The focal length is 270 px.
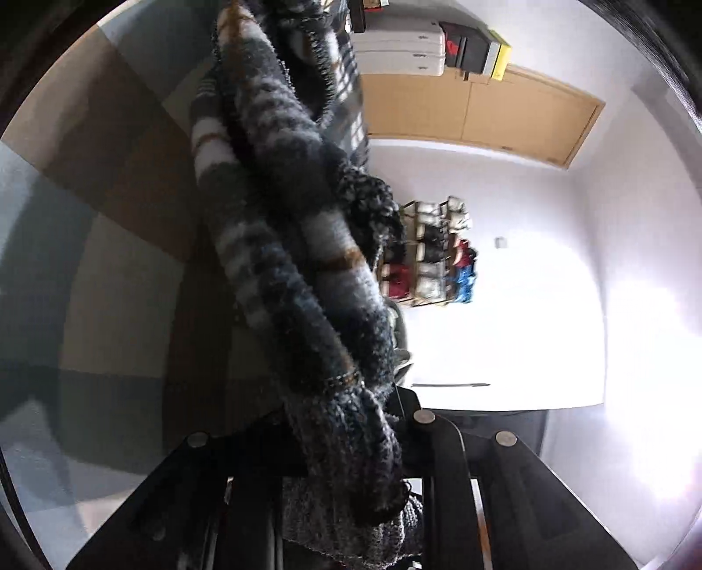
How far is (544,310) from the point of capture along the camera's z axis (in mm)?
1710

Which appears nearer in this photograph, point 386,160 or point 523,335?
point 523,335

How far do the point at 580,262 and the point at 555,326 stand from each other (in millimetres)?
682

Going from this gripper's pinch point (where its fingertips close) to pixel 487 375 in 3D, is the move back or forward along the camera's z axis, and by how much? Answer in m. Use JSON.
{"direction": "forward", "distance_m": 1.560}

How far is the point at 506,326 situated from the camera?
5.708ft

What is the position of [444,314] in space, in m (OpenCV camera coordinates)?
(0.651, 0.107, 1.826)

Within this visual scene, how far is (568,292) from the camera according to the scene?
1698 millimetres

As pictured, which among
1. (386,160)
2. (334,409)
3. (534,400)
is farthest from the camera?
(386,160)

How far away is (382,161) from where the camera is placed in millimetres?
2231

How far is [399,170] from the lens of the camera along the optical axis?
2.177 m

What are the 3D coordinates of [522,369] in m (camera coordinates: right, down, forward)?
(1.249, 0.516, 1.650)

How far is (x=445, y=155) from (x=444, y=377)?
194.0cm

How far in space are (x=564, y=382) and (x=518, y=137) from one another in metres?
2.122

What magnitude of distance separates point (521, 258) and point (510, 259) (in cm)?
9.9

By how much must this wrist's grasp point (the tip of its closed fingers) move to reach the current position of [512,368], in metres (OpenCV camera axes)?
(1.162, 0.463, 1.537)

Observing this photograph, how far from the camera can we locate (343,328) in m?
0.075

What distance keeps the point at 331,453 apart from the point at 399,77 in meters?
2.258

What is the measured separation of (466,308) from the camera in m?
1.813

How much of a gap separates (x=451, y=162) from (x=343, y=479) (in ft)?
8.573

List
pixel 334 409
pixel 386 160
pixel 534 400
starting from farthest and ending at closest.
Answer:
pixel 386 160, pixel 534 400, pixel 334 409

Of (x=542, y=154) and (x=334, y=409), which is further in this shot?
(x=542, y=154)

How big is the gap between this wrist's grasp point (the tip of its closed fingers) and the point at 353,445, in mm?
68

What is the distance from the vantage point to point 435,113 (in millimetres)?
1788

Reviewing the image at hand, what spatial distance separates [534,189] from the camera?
195.3 cm

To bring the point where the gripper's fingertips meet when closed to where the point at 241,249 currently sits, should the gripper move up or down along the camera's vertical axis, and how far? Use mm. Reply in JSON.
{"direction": "up", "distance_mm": 47}

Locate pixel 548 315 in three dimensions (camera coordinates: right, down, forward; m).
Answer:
(1.519, 0.125, 1.695)
